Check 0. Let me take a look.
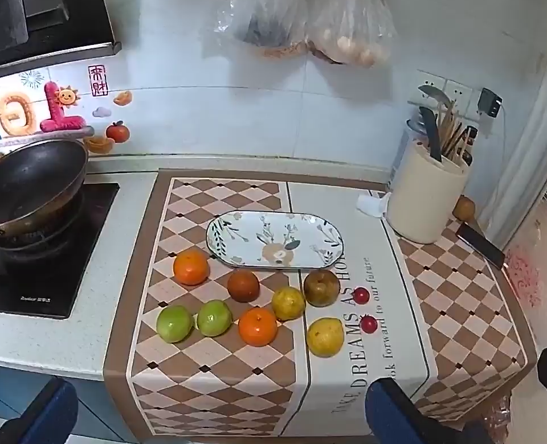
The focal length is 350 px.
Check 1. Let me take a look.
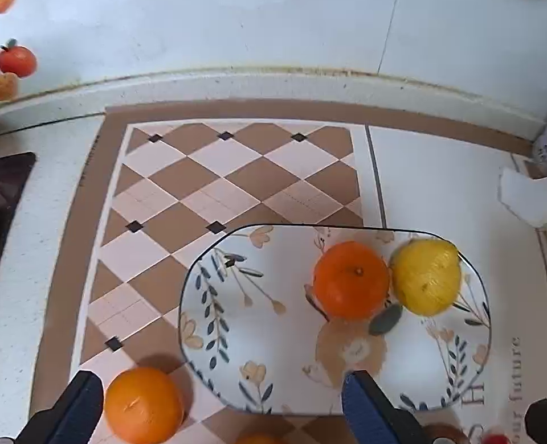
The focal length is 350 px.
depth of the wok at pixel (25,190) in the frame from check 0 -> Around 0.667 m.
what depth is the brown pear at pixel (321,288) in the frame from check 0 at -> Around 0.590 m.
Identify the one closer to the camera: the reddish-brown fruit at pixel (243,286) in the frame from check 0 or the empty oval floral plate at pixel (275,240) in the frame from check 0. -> The reddish-brown fruit.
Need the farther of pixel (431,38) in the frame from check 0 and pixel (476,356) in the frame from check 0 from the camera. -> Pixel (431,38) in the frame from check 0.
